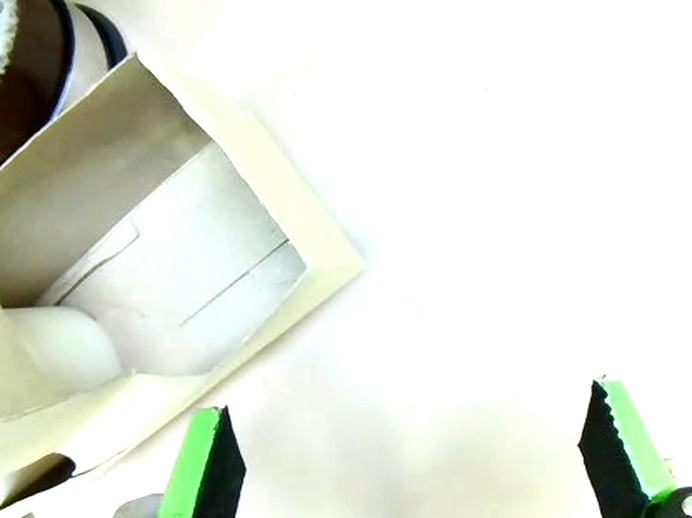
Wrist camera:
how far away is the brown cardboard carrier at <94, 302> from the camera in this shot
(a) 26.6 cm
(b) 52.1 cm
(a)
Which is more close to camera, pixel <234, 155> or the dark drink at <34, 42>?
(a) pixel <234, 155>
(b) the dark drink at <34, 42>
(a)
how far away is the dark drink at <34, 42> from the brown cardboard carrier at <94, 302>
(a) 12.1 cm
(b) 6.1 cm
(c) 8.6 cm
(a)
